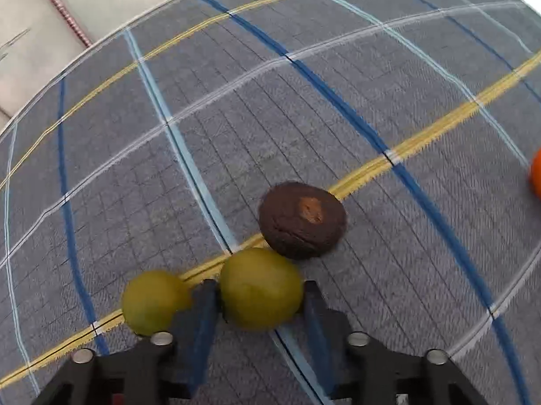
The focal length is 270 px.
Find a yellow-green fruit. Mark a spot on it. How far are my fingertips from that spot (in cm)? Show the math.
Where the fingertips would meet: pixel (258, 287), depth ≈ 13.1 cm
Yellow-green fruit: pixel (260, 288), depth ≈ 10.1 cm
Ahead = object depth - fingertip depth = 10.1 - 13.1 = -3.0 cm
Right of the fingertips ≈ 0.1 cm
Down from the fingertips ≈ -0.8 cm
Distance = √(ahead² + right² + down²) = √((-3.0)² + 0.1² + (-0.8)²) = 3.1 cm
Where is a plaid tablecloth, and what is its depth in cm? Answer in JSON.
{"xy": [346, 104], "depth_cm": 15.6}
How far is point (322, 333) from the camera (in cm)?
8.2
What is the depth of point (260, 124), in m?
0.16
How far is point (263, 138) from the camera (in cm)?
15.8
